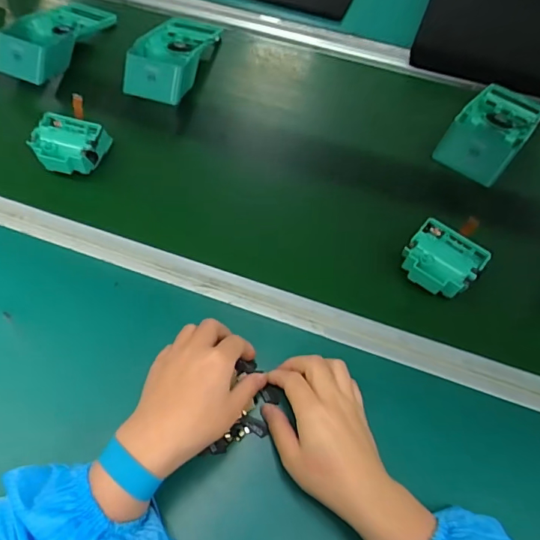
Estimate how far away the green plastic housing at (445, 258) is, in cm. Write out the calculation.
Edge pixels: (410, 239), (476, 279)
True span: about 8.0 cm
Span in the image = sqrt((476 - 410)^2 + (279 - 239)^2) = 77 px
Focal length: about 460 px
Distance = focal length * true span / span in the image = 460 * 8.0 / 77 = 47.8 cm
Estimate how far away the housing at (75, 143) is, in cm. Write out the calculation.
Edge pixels: (29, 135), (107, 154)
True span: about 9.5 cm
Span in the image = sqrt((107 - 29)^2 + (154 - 135)^2) = 80 px
Distance = focal length * true span / span in the image = 460 * 9.5 / 80 = 54.6 cm
